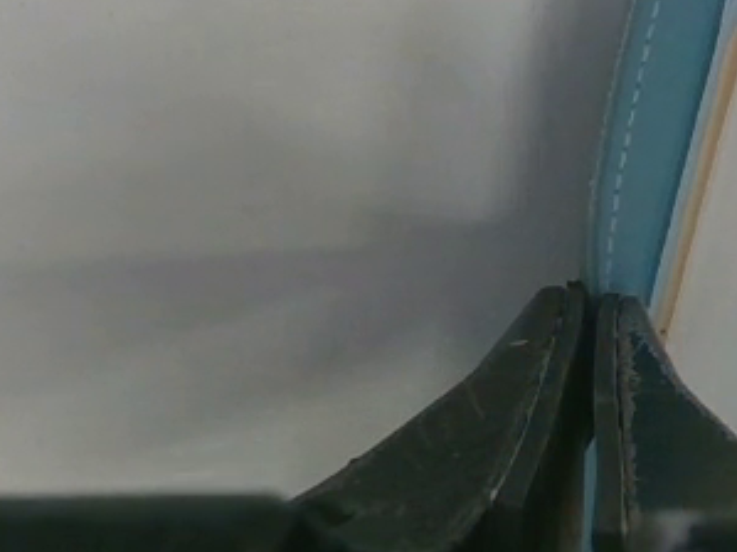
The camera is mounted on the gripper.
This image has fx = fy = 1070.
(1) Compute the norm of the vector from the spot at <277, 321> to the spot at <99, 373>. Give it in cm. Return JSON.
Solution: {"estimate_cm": 2.4}
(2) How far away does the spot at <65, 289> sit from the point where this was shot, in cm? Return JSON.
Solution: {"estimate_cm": 15.4}
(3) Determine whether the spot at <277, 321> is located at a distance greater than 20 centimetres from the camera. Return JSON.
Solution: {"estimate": false}
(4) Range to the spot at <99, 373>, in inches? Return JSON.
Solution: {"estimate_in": 6.3}
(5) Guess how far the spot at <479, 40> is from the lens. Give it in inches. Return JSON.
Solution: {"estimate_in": 6.1}
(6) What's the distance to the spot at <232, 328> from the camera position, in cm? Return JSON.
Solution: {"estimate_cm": 16.3}
